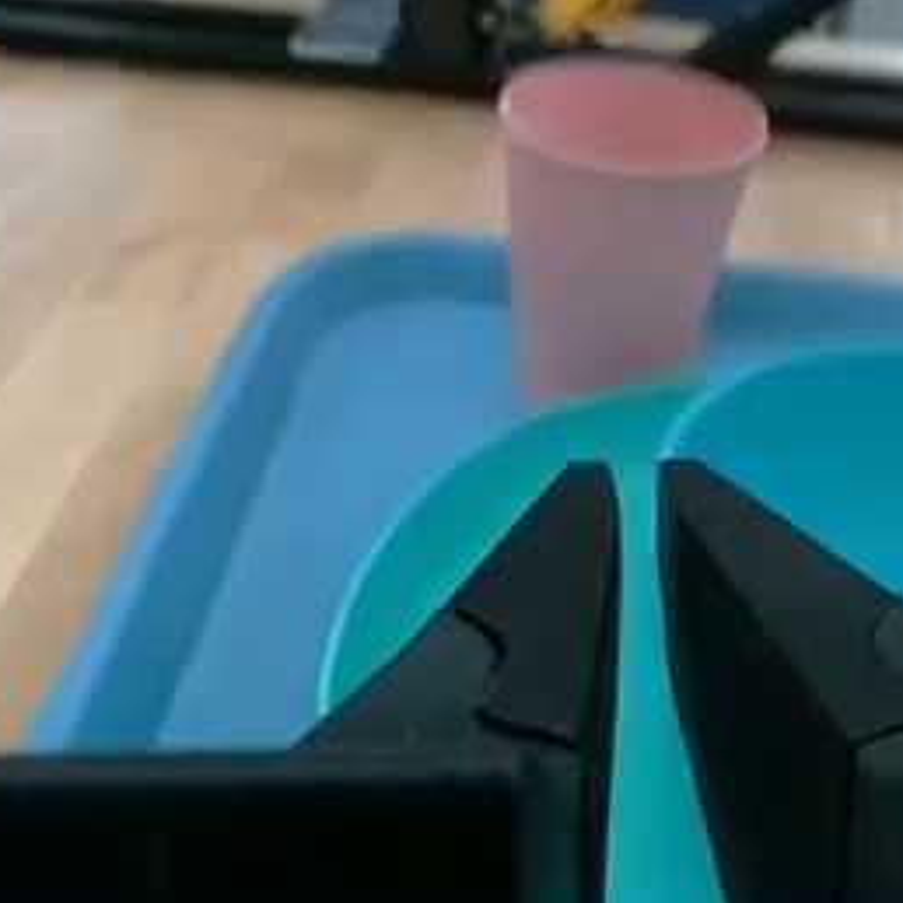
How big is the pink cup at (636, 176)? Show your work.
Actual size ~ 10.6 cm
Endpoints: (629, 57), (649, 378)
Apparent size = sqrt((649 - 629)**2 + (378 - 57)**2) = 322 px
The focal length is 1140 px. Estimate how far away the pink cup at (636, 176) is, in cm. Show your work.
Distance = focal length * actual size / apparent size = 1140 * 10.6 / 322 = 37.5 cm
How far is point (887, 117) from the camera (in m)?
0.616
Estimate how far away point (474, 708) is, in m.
0.062
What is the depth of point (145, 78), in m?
0.630
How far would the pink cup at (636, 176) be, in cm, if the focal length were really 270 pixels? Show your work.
Distance = focal length * actual size / apparent size = 270 * 10.6 / 322 = 8.9 cm
